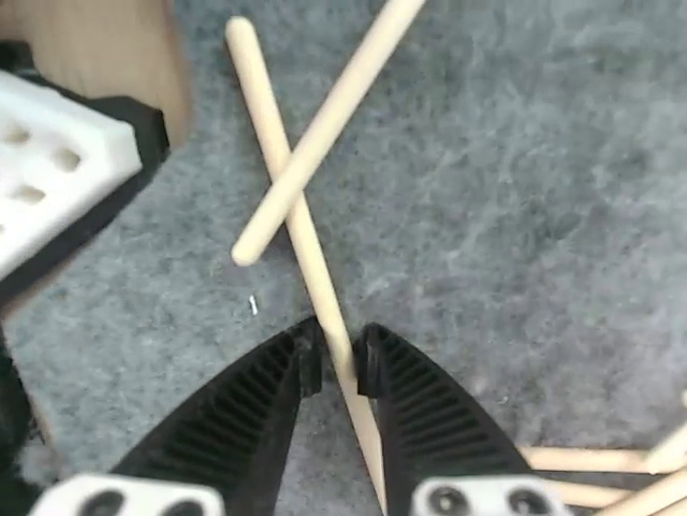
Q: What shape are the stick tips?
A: Rounded
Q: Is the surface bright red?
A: No, the surface is a mottled grey.
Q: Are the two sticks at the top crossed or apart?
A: They are crossed, one lying over the other.
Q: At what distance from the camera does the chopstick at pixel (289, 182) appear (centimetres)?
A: Its depth is about 9.9 cm.
